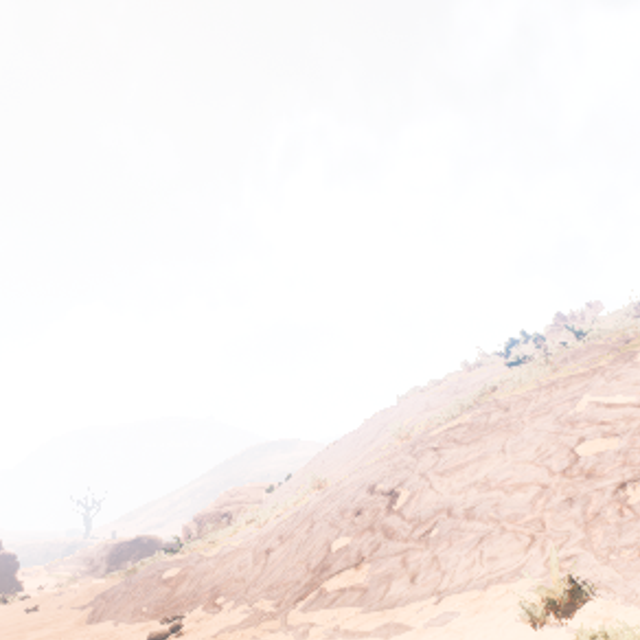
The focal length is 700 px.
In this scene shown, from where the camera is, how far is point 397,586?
20.4 ft

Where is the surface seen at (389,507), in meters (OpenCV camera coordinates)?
(0.80, 2.27, 8.10)

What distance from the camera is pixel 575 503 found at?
6024mm

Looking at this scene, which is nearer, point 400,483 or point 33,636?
point 400,483

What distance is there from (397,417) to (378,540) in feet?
30.7

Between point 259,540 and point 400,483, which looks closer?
point 400,483

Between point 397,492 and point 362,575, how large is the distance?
1675mm

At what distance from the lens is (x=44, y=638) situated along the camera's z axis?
38.1 feet

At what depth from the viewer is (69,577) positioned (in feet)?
162

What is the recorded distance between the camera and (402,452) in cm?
1010

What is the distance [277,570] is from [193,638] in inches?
73.9

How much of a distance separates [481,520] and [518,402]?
2.93 meters

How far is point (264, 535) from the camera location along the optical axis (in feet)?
37.1

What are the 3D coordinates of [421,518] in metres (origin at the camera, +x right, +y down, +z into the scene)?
(1.07, 2.17, 7.31)

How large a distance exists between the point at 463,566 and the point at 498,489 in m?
1.18

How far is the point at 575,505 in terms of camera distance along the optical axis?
600 centimetres

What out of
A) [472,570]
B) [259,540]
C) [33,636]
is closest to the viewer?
[472,570]

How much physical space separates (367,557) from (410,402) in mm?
10402

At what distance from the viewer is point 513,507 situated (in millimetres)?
6506

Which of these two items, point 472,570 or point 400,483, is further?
point 400,483

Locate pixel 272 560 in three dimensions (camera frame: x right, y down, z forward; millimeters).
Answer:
(-699, 3556, 9787)

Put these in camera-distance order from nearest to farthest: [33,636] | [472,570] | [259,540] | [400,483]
[472,570] < [400,483] < [259,540] < [33,636]

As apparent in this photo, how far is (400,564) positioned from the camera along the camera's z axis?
6.63m
